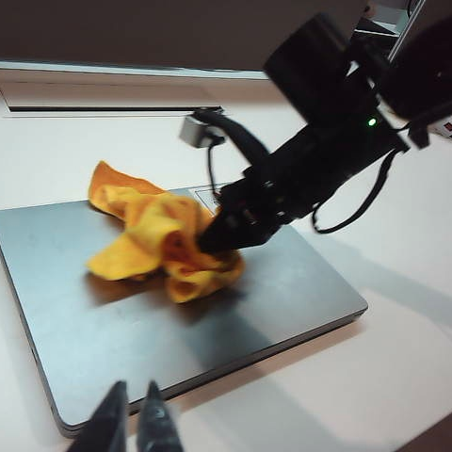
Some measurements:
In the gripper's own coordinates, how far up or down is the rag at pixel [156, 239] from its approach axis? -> Down 0.115 m.
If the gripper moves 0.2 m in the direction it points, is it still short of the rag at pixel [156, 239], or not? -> Yes.
